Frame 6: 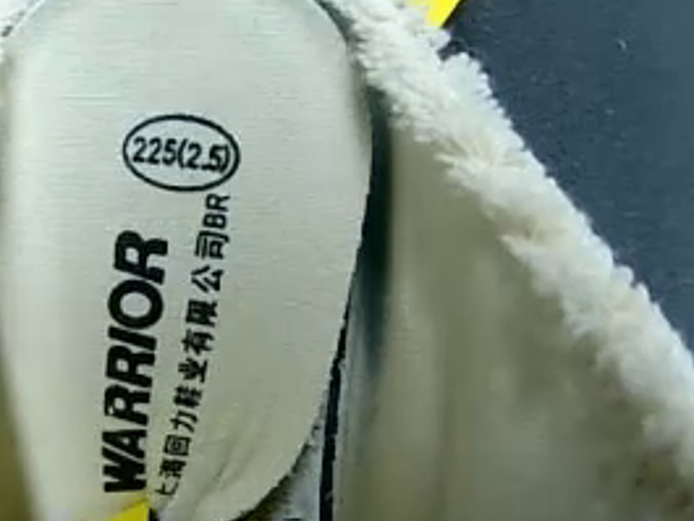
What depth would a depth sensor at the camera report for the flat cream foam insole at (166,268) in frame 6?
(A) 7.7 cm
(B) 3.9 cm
(A)
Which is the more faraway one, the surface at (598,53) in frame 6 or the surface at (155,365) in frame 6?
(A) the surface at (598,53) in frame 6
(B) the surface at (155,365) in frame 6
(A)
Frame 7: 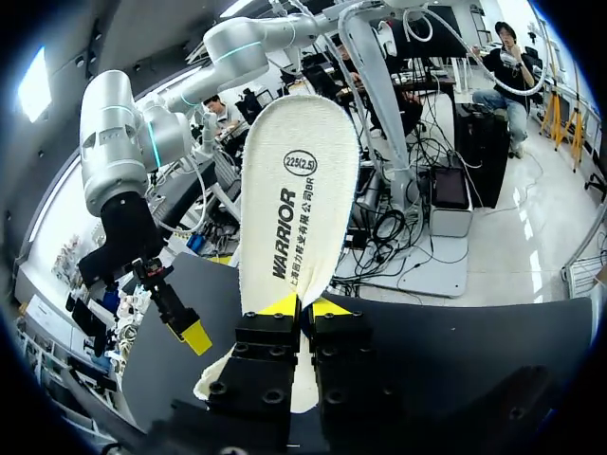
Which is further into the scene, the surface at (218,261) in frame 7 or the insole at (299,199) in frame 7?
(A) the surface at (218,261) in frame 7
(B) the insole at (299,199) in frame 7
(A)
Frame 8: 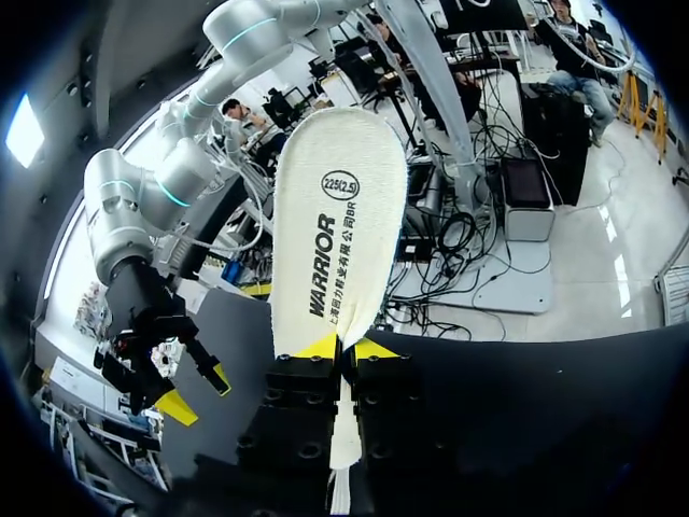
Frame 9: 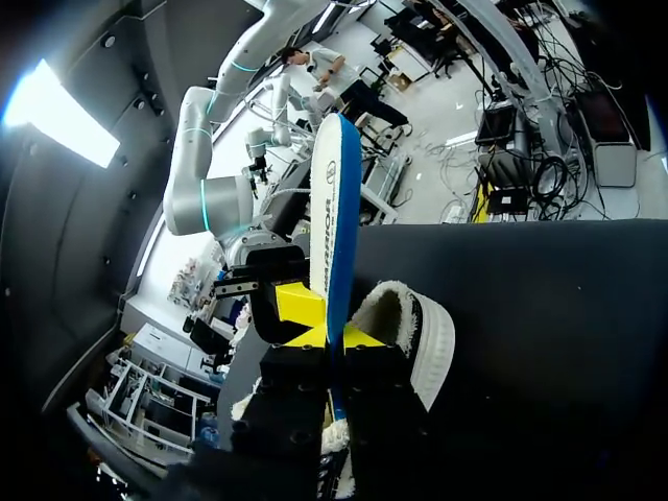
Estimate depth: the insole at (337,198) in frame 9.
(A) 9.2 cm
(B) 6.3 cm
(A)
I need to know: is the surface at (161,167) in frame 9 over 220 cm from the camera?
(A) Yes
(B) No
(A)
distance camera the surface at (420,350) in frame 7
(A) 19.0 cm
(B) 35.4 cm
(A)
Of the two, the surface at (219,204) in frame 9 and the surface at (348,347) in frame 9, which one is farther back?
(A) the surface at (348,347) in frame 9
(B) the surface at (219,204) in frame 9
(B)
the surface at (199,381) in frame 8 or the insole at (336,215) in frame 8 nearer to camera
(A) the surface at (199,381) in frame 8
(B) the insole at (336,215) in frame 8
(B)
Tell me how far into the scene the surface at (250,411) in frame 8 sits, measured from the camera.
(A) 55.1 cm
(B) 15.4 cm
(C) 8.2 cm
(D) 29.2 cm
(D)
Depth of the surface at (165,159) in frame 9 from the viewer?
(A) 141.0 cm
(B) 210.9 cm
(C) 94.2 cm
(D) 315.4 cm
(D)
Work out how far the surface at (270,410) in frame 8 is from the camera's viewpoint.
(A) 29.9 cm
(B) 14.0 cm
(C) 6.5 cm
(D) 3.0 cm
(C)
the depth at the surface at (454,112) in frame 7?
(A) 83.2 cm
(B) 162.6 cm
(A)
